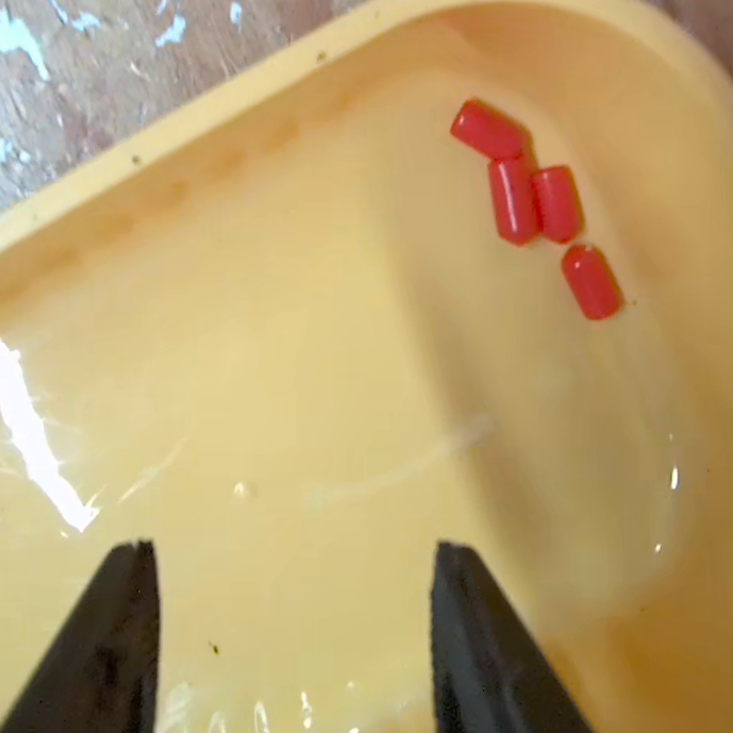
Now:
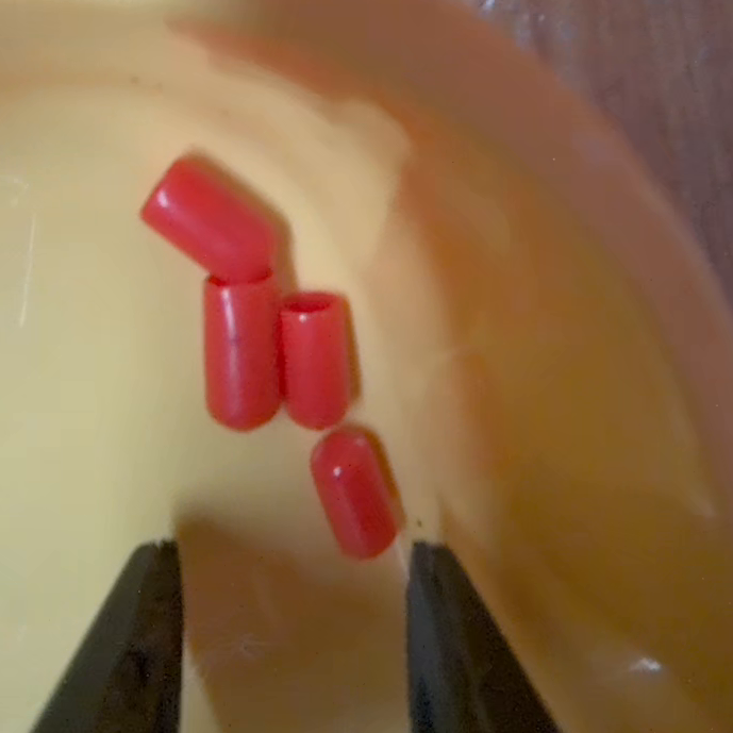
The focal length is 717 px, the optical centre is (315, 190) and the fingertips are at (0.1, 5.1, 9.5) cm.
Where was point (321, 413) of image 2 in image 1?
[564, 233]
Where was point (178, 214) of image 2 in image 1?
[469, 129]
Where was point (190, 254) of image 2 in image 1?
[478, 150]
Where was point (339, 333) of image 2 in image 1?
[568, 187]
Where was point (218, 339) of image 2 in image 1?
[500, 192]
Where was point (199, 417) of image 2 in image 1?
[494, 239]
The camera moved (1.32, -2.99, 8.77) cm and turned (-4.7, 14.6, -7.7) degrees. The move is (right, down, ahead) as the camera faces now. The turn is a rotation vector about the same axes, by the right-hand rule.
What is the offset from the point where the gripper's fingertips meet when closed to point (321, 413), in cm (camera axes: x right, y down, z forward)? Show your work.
In image 1: (564, 233)
Lens distortion: small
Corrected for the turn = (564, 233) rotated by (4.7, -14.6, 7.7) degrees = (368, 193)
Shift in y = 193 - 413 = -220 px
Pixels from centre = 193 - 190 = 3 px
Depth = (focal length * move down - pixels from centre * move ahead) / shift = (717 * (-2.99) - 3 * 8.77) / (-220) = (-2143.83 - 26.31) / (-220) = -2170.14 / (-220) = 9.9 cm
Right of the camera ~ 0.1 cm
Down from the camera ~ 2.9 cm
From the fingertips = (right, down, depth) - fingertips = (0.1, 2.9, 9.9) - (0.1, 5.1, 9.5) = (0.0, -2.2, 0.4) cm
Between the fingers? no
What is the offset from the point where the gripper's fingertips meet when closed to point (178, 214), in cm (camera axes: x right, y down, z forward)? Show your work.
In image 1: (469, 129)
Lens distortion: small
Corrected for the turn = (469, 129) rotated by (4.7, -14.6, 7.7) degrees = (296, 80)
Shift in y = 80 - 214 = -134 px
Pixels from centre = 80 - 190 = -110 px
Depth = (focal length * move down - pixels from centre * move ahead) / shift = (717 * (-2.99) - (-110) * 8.77) / (-134) = (-2143.83 - (-964.7)) / (-134) = -1179.13 / (-134) = 8.8 cm
Right of the camera = (x - centre x) * depth / focal length = (178 - 315) * 8.8 / 717 = -1.7 cm
Down from the camera = (y - centre y) * depth / focal length = (214 - 190) * 8.8 / 717 = 0.3 cm
From the fingertips = (right, down, depth) - fingertips = (-1.7, 0.3, 8.8) - (0.1, 5.1, 9.5) = (-1.8, -4.8, -0.7) cm
Between the fingers? no
